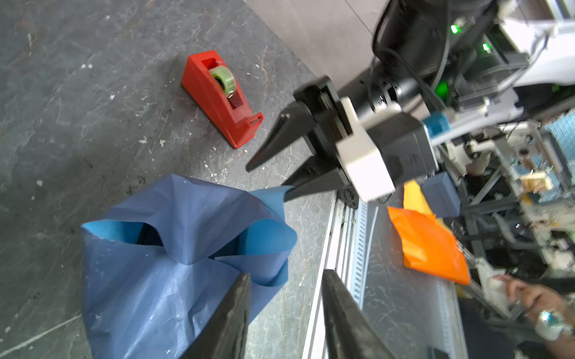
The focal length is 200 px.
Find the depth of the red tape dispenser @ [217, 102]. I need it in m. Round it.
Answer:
0.34 m
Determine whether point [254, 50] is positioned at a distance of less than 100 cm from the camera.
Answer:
yes
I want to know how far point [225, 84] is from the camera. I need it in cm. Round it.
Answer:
34 cm
